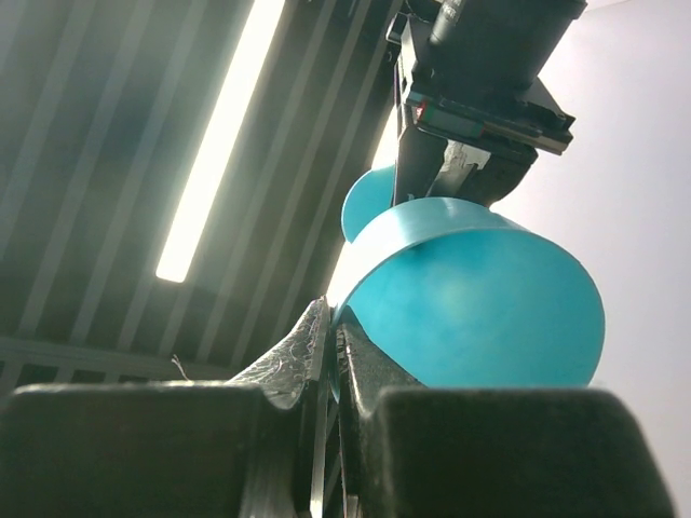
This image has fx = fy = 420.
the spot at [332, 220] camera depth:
2.0 m.
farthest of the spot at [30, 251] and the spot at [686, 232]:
The spot at [30, 251].
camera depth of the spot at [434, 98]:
0.2 m.
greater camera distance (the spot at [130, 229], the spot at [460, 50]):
The spot at [130, 229].
